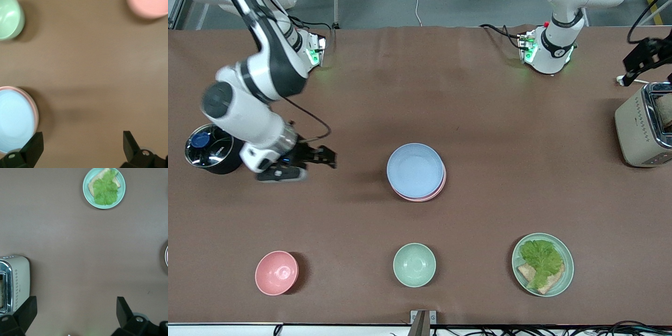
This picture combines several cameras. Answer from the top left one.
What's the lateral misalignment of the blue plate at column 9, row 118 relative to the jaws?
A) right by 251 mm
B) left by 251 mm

B

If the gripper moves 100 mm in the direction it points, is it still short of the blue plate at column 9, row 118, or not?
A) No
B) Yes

B

